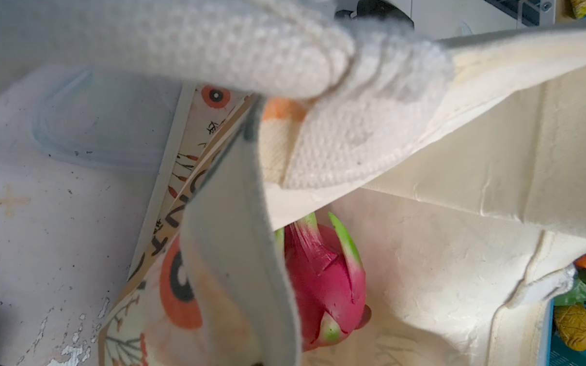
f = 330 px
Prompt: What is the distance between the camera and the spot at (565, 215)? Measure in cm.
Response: I'd say 14.2 centimeters.

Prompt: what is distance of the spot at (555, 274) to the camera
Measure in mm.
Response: 228 millimeters or so.

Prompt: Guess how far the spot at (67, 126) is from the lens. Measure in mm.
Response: It's roughly 250 millimeters from the lens.

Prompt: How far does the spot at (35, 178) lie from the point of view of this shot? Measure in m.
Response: 0.239 meters from the camera.

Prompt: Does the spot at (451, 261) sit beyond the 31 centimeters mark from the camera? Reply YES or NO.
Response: NO

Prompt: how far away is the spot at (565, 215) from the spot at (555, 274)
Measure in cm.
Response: It comes to 11.5 centimeters.

